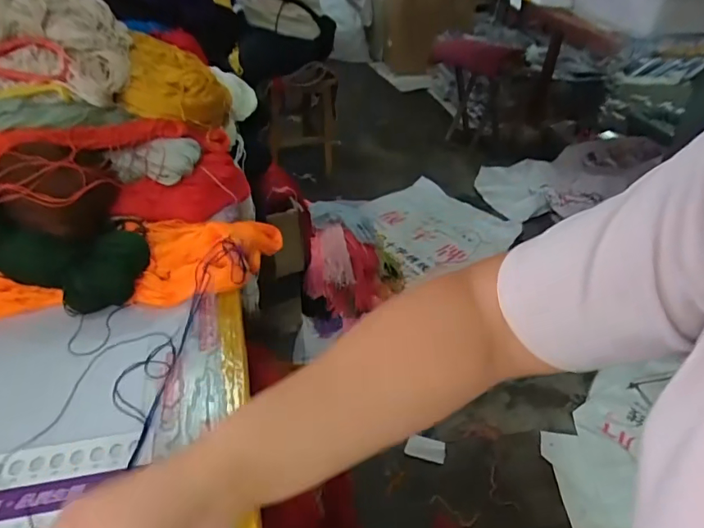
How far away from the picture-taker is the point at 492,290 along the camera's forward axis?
34.0 centimetres

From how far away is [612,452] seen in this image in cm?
102.4

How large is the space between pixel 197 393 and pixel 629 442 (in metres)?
1.033

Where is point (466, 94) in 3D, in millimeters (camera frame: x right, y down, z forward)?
(523, -767, 2154)

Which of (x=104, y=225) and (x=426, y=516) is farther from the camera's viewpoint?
(x=426, y=516)

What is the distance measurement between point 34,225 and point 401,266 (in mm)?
1136

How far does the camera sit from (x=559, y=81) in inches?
89.29

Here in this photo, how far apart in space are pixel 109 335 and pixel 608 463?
101.3cm

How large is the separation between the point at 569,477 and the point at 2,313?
3.400 ft

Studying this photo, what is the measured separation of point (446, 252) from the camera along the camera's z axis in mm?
1614

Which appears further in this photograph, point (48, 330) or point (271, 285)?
point (271, 285)

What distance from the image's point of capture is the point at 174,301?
530mm

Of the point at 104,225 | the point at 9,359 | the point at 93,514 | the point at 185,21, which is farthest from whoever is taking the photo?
the point at 185,21

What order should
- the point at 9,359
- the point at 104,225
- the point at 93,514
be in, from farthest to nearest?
the point at 104,225
the point at 9,359
the point at 93,514

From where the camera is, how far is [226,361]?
469 mm

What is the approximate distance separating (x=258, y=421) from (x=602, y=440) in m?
1.020

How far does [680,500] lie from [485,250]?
4.757 feet

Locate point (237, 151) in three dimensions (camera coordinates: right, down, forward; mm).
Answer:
(-167, -166, 731)

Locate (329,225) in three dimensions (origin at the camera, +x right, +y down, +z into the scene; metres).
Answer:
(-0.060, -0.108, 1.346)

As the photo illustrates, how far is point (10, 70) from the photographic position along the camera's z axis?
557 millimetres

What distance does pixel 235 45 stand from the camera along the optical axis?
1030 millimetres

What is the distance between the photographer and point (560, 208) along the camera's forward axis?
1761 millimetres

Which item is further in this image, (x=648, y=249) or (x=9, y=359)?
(x=9, y=359)
